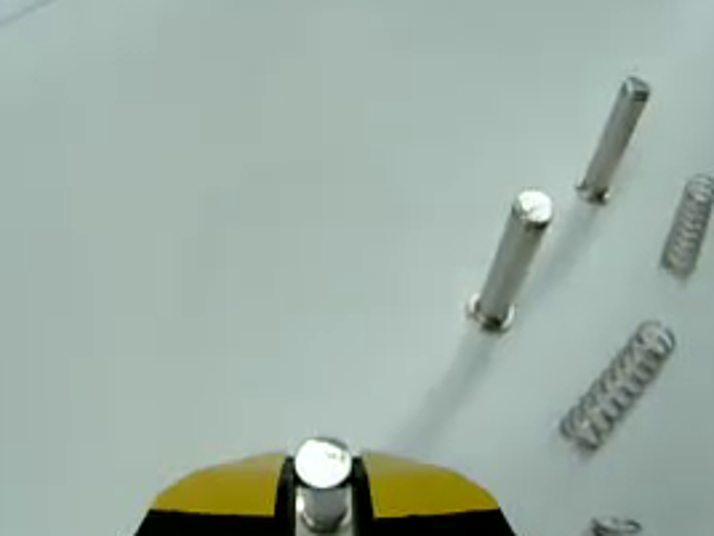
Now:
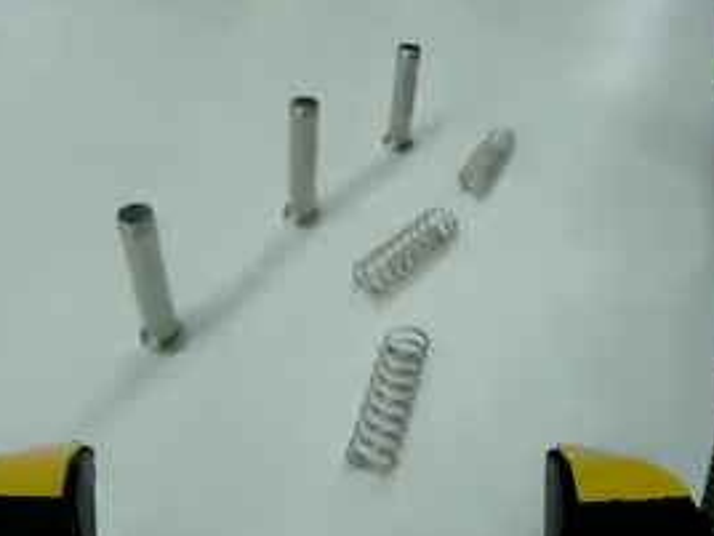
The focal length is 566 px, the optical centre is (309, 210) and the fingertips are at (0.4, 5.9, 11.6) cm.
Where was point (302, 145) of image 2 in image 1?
[513, 252]
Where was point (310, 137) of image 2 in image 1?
[526, 238]
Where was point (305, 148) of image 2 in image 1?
[515, 254]
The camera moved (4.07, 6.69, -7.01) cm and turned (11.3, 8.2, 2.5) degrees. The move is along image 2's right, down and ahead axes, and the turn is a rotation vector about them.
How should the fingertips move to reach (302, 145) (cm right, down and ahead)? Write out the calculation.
Match in image 1: (513, 252)
Lens distortion: small
With the camera's turn undone = (513, 252) rotated by (-11.3, -8.2, -2.5) degrees = (434, 356)
Parallax in y = 356 - 145 = 211 px
Pixels from centre = 356 - 210 = 146 px
Depth = (focal length · move down - pixels from centre · move ahead) / parallax = (566 · 6.69 - 146 · (-7.01)) / 211 = (3786.54 - (-1023.46)) / 211 = 4810 / 211 = 22.8 cm
Right of the camera = (x - centre x) · depth / focal length = (302 - 309) · 22.8 / 566 = -0.3 cm
Down from the camera = (y - centre y) · depth / focal length = (145 - 210) · 22.8 / 566 = -2.6 cm
Offset = (right, down, depth) - fingertips = (-0.3, -2.6, 22.8) - (0.4, 5.9, 11.6) = (-0.7, -8.5, 11.2) cm
Is that point where the fingertips would close? no
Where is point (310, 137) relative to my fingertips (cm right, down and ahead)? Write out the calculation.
Match in image 1: (526, 238)
Lens distortion: small
With the camera's turn undone = (526, 238) rotated by (-11.3, -8.2, -2.5) degrees = (445, 341)
Parallax in y = 341 - 137 = 204 px
Pixels from centre = 341 - 210 = 131 px
Depth = (focal length · move down - pixels from centre · move ahead) / parallax = (566 · 6.69 - 131 · (-7.01)) / 204 = (3786.54 - (-918.31)) / 204 = 4704.85 / 204 = 23.1 cm
Right of the camera = (x - centre x) · depth / focal length = (310 - 309) · 23.1 / 566 = 0.0 cm
Down from the camera = (y - centre y) · depth / focal length = (137 - 210) · 23.1 / 566 = -3.0 cm
Offset = (right, down, depth) - fingertips = (0.0, -3.0, 23.1) - (0.4, 5.9, 11.6) = (-0.4, -8.9, 11.5) cm
Is that point where the fingertips would close? no
